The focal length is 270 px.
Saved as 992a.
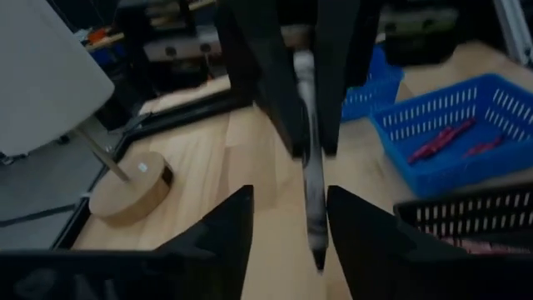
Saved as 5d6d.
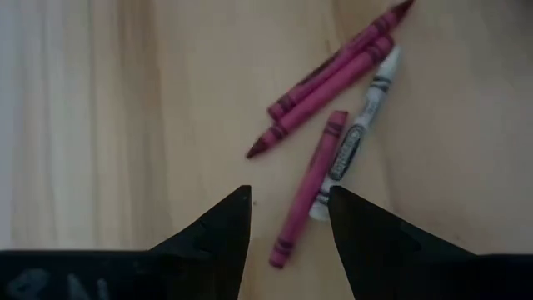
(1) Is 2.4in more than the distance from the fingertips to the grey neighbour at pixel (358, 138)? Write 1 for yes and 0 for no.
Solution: 1
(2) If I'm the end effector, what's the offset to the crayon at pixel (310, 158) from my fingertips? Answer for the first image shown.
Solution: 0.2in right, 0.7in up, 0.1in back.
